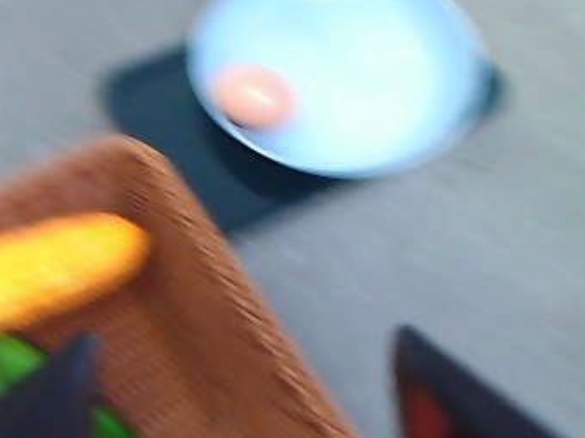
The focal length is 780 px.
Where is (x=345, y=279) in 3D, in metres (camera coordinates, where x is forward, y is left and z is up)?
(0.506, -0.033, -0.038)

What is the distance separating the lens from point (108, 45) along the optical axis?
1.991ft

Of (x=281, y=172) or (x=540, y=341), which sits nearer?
(x=540, y=341)

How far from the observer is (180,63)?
0.595 meters

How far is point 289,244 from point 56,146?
0.184m

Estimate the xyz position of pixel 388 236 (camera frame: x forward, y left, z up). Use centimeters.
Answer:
(52.4, -6.3, -1.1)

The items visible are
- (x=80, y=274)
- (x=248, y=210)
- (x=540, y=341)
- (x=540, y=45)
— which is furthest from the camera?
(x=540, y=45)

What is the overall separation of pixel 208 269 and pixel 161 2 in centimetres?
28.9

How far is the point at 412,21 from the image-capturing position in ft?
2.050

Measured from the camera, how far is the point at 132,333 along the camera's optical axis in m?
0.470

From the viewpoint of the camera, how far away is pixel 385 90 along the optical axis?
58.6 centimetres

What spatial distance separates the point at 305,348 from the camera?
1.578ft

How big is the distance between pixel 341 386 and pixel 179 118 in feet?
0.739

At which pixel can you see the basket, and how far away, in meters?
(199, 354), 0.462 meters

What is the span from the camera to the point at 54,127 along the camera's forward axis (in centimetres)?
56.3

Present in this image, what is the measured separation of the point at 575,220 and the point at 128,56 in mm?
347

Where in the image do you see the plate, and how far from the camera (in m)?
(372, 75), 0.594 m

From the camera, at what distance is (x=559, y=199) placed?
545mm

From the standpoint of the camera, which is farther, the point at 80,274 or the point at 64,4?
the point at 64,4
